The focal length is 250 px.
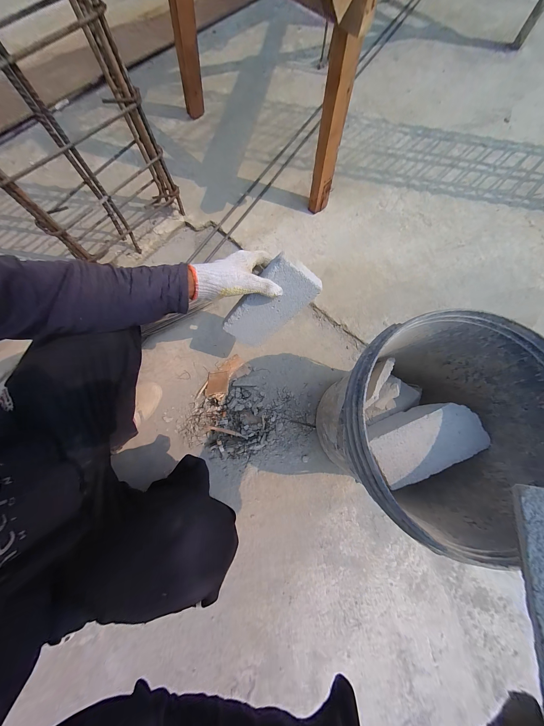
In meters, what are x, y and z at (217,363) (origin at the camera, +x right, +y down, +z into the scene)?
(-0.156, 0.001, 0.700)

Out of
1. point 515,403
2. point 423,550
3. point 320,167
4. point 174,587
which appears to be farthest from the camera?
point 320,167

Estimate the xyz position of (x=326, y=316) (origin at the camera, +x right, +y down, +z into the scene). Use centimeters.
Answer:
(16.0, -13.8, 72.1)

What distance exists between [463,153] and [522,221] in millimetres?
320

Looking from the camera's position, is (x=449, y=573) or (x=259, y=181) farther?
(x=259, y=181)

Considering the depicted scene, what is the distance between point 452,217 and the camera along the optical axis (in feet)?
2.64

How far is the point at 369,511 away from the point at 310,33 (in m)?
1.76

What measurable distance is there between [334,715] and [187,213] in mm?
1039

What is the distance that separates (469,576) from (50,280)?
39.26 inches

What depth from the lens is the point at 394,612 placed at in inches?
22.21

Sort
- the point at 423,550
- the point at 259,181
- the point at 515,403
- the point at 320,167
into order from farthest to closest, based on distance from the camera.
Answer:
the point at 259,181 > the point at 320,167 > the point at 423,550 > the point at 515,403

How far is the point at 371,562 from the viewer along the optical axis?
0.58 meters

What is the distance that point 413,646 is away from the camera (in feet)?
1.79

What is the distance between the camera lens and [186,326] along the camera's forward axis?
2.371 ft

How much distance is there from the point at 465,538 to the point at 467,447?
17.6 centimetres

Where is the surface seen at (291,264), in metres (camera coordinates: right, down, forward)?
(0.033, -0.161, 0.402)

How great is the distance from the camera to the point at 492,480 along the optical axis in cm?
40.6

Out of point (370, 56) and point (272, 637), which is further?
point (370, 56)

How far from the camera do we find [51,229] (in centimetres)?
55.9

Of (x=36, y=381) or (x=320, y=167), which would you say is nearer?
(x=36, y=381)

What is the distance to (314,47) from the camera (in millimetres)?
979

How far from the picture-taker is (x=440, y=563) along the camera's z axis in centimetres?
59.0

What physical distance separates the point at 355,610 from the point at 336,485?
0.26m
